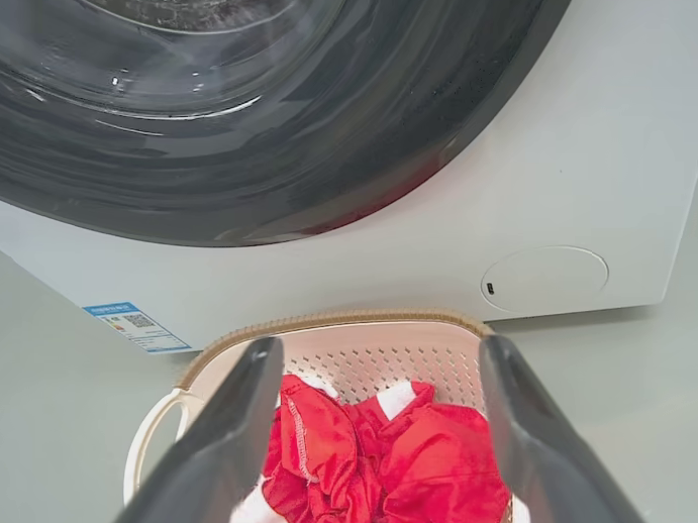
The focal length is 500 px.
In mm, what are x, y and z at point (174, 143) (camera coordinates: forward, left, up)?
(359, 115, 76)

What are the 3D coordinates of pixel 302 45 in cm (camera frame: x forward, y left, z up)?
(31.3, 2.6, 12.3)

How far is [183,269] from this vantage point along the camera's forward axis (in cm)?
47.5

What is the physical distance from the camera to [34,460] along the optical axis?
653 mm

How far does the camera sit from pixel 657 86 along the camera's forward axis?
29.2cm

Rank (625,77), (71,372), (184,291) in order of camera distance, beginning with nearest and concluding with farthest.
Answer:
(625,77) → (184,291) → (71,372)

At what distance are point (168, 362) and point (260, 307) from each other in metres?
0.24

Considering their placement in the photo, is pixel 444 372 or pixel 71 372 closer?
pixel 444 372

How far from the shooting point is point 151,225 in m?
0.40

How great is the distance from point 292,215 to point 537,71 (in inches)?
7.24

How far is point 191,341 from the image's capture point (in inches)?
22.77

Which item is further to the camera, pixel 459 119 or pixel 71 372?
pixel 71 372

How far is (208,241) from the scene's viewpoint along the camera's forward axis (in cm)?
40.0

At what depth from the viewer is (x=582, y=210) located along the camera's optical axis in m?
0.37

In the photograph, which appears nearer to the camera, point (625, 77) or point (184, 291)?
point (625, 77)

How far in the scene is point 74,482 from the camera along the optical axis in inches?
23.71

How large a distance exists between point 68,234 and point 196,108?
0.647 feet

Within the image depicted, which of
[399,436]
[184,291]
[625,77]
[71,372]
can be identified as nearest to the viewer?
[625,77]

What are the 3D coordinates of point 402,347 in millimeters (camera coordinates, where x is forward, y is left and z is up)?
(416, -45, -73)

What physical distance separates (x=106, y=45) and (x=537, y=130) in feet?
0.92

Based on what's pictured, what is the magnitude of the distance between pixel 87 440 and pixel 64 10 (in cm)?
50.5

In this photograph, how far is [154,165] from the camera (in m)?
0.37

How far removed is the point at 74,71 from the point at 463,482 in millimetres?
382
